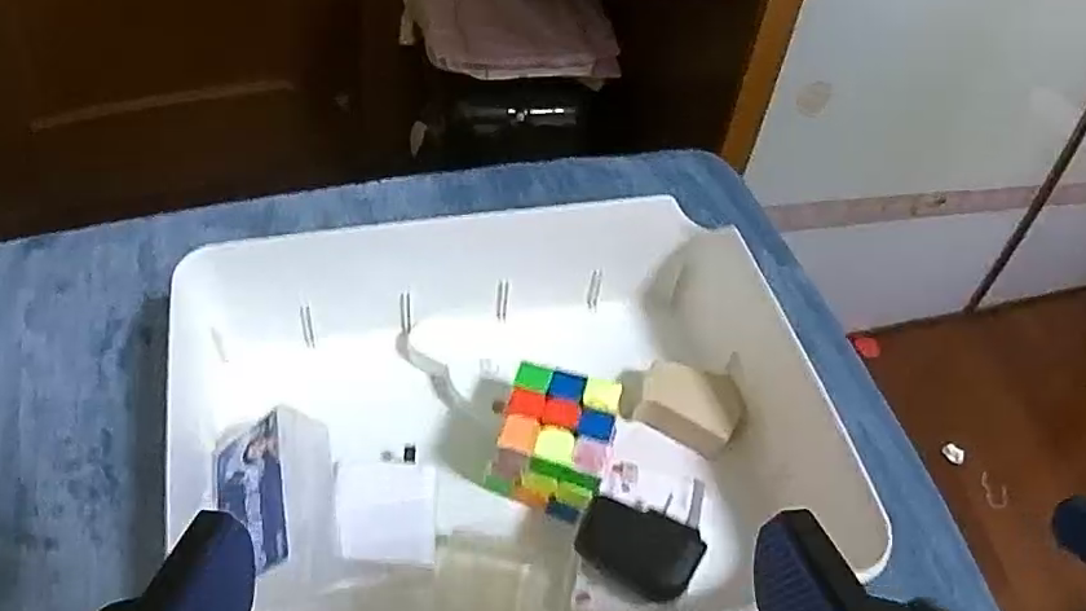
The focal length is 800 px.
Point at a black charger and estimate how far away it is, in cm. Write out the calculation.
Location: (638, 549)
Endpoints: (619, 592), (653, 511)
Span in the image = sqrt((653 - 619)^2 + (592 - 511)^2) = 88 px
Physical span ≈ 4.1 cm
Distance from the camera = focal length * physical span / span in the image = 800 * 4.1 / 88 = 37.3 cm
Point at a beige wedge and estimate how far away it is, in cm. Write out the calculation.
Location: (689, 407)
Endpoints: (639, 377), (737, 428)
Span in the image = sqrt((737 - 639)^2 + (428 - 377)^2) = 110 px
Physical span ≈ 6.3 cm
Distance from the camera = focal length * physical span / span in the image = 800 * 6.3 / 110 = 45.8 cm
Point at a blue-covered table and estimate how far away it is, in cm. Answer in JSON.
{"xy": [4, 433], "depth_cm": 40.4}
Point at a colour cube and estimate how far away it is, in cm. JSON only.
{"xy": [553, 439], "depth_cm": 37.6}
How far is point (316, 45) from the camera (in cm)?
137.2
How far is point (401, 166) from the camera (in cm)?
159.2
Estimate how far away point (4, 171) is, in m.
1.363
